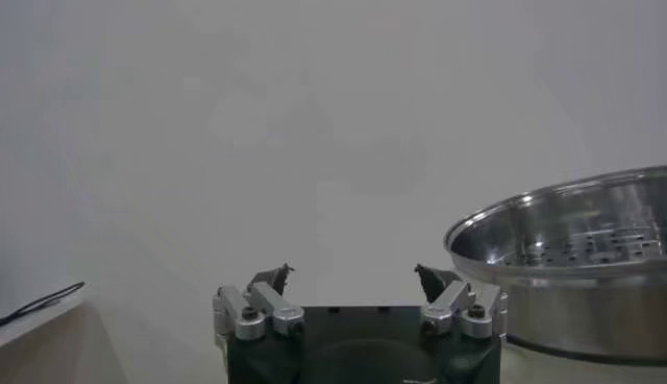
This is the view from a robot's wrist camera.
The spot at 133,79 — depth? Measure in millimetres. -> 648
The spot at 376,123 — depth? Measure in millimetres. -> 648
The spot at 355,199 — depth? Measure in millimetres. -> 667
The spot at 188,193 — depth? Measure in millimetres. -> 671
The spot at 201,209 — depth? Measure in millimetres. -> 675
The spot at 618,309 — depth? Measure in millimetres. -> 241
